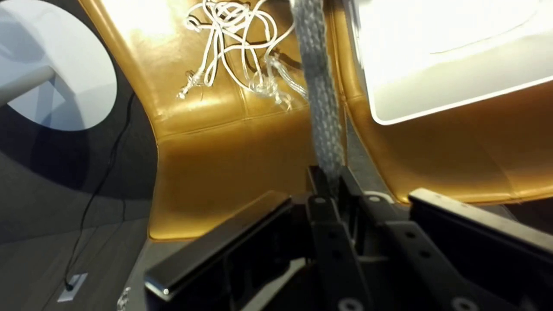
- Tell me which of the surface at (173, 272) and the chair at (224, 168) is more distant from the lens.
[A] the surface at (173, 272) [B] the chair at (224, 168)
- B
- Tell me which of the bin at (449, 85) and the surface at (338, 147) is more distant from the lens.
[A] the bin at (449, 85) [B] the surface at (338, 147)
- A
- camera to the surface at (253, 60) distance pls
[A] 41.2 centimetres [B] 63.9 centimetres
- B
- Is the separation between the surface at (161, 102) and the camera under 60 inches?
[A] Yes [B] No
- A
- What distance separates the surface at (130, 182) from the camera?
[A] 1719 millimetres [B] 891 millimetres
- A
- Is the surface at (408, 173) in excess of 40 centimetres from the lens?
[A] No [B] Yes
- B
